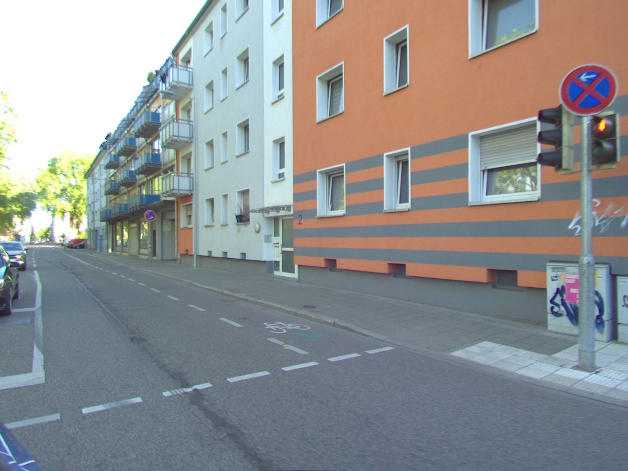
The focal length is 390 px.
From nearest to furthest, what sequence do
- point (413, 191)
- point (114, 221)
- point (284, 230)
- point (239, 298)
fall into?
point (413, 191)
point (239, 298)
point (284, 230)
point (114, 221)

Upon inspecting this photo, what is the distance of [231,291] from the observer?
1179cm

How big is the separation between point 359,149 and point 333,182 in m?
1.94

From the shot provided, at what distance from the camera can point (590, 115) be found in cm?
467

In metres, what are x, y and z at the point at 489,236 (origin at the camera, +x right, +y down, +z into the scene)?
(3.23, 0.02, 7.28)

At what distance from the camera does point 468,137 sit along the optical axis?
7.65 meters

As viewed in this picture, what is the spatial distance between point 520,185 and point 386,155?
121 inches

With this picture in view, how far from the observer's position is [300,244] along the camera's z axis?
12.3 m

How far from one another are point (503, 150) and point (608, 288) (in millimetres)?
2880

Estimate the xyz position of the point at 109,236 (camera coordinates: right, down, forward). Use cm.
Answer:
(-2441, 13, 4611)

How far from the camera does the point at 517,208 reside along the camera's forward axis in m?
6.86

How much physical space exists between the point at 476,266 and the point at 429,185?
76.3 inches

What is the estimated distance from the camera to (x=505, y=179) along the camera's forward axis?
297 inches

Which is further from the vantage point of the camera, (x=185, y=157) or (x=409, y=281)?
(x=185, y=157)

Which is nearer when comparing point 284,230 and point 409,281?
point 409,281

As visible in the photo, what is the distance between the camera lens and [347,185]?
34.3 feet

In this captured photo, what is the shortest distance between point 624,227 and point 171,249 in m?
27.2

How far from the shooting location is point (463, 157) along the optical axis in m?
7.70

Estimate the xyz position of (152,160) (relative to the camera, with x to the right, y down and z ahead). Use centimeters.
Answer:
(-1104, -499, 2648)

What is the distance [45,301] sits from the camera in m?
10.2

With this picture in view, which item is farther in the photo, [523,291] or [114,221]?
[114,221]

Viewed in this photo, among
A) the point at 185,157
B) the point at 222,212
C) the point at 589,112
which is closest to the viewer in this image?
the point at 589,112

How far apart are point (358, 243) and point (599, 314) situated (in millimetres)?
5391
